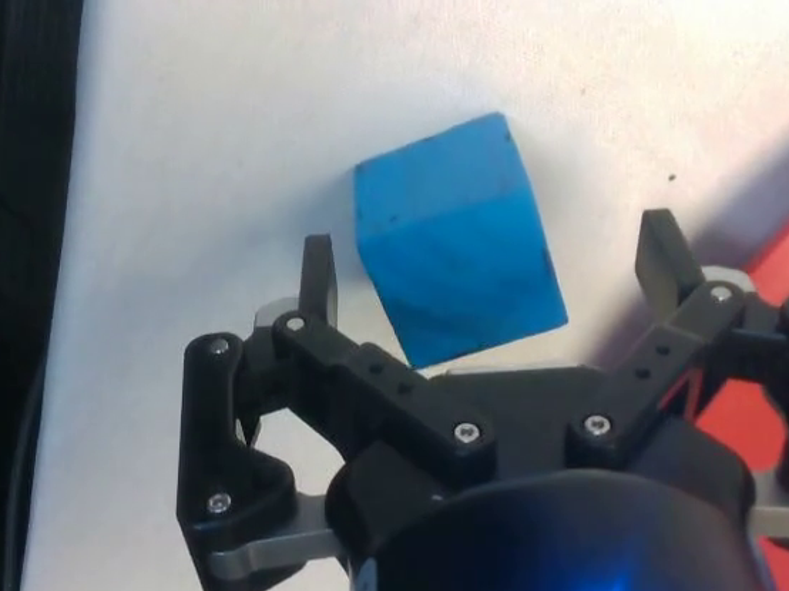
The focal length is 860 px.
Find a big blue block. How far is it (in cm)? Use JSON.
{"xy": [450, 234], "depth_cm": 23.5}
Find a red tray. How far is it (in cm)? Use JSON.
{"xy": [741, 419], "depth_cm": 34.2}
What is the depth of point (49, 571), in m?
0.395
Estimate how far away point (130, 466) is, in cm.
35.5
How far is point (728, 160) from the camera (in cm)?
27.7
